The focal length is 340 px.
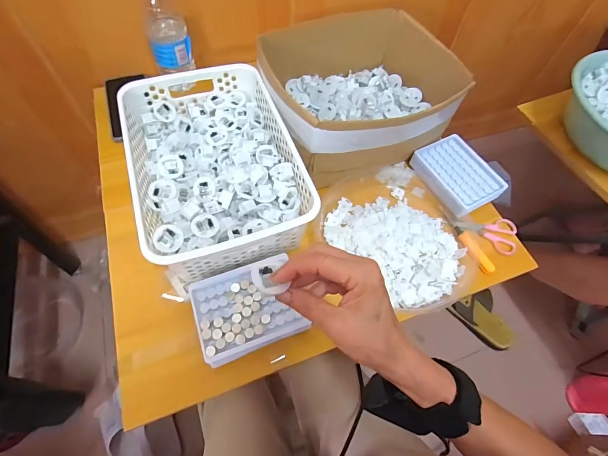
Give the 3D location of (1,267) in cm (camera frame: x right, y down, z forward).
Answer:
(-57.8, 7.4, 65.1)

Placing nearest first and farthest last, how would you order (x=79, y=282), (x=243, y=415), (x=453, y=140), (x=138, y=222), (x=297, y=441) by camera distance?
(x=138, y=222) → (x=243, y=415) → (x=297, y=441) → (x=453, y=140) → (x=79, y=282)

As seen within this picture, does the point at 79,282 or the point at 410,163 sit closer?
the point at 410,163

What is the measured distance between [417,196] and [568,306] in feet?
2.399

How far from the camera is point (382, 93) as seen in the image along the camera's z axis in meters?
0.571

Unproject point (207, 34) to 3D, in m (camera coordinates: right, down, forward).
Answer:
(-0.184, -0.371, 0.630)

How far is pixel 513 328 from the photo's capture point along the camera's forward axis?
93.7 centimetres

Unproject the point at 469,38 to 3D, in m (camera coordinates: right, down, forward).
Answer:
(0.456, -0.525, 0.904)

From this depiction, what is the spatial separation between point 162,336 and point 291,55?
19.94 inches

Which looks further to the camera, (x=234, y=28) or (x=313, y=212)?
(x=234, y=28)

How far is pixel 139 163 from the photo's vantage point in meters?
0.471

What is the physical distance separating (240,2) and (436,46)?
1.177 ft

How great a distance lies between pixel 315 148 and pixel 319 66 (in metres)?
0.253

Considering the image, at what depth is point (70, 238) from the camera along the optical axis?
992 millimetres

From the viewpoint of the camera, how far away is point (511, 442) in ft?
0.920

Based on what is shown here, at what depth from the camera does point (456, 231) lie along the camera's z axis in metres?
0.527

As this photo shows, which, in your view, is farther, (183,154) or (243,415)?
(183,154)

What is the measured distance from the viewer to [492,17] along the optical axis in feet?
2.801

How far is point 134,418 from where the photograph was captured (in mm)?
386

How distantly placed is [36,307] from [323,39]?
3.221ft

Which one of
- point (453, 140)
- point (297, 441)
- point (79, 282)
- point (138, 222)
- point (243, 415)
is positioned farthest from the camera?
point (79, 282)

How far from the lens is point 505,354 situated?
3.048ft

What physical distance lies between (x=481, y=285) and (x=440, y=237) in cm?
8.9
